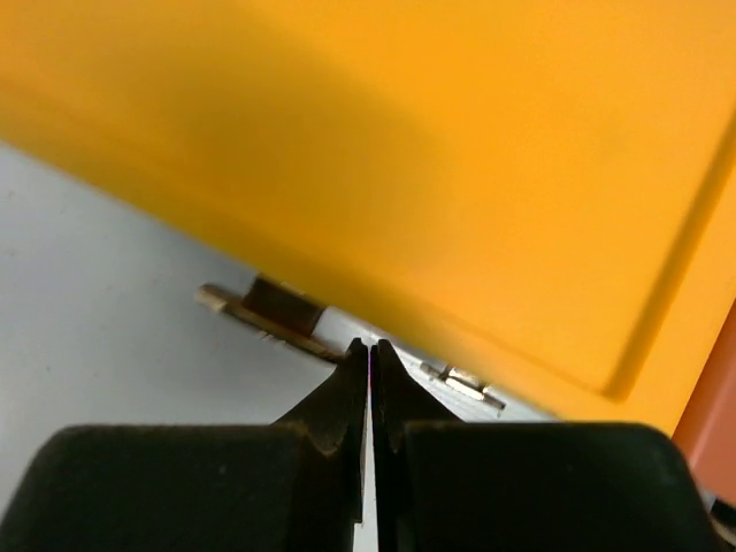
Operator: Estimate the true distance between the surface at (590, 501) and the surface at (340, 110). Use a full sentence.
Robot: Going straight from the surface at (590, 501) to the surface at (340, 110) covers 71 millimeters.
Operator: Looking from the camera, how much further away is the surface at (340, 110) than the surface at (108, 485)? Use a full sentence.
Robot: In this image, the surface at (340, 110) is behind the surface at (108, 485) by roughly 49 millimeters.
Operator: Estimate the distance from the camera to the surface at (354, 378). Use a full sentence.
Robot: The camera's distance to the surface at (354, 378) comes out to 107 millimeters.
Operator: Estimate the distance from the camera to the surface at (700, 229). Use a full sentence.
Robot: The surface at (700, 229) has a depth from the camera of 89 millimeters.
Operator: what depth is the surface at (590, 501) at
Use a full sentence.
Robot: The z-distance from the camera to the surface at (590, 501) is 31 millimeters.
